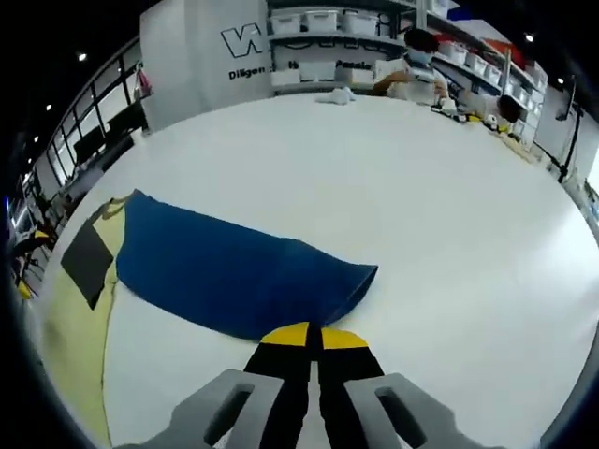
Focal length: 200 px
<question>please estimate depth for the blue sleeve located at (225,271)
[millimeters] Return JSON.</question>
<answer>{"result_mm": 168}</answer>
<question>Range to the white cloth located at (339,94)? [millimeters] Return JSON.</question>
<answer>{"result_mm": 565}</answer>
<question>Compute the norm of the vector from the spot at (154,168) to the blue sleeve located at (225,271). [millimeters] Return JSON.</question>
<answer>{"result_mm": 411}</answer>
<question>In this picture, how far from the camera is the spot at (296,189)? [millimeters] Return JSON.</question>
<answer>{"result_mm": 246}</answer>
<question>Find the distance between the spot at (170,168) and the camera. [millimeters] Return JSON.</question>
<answer>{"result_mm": 337}</answer>
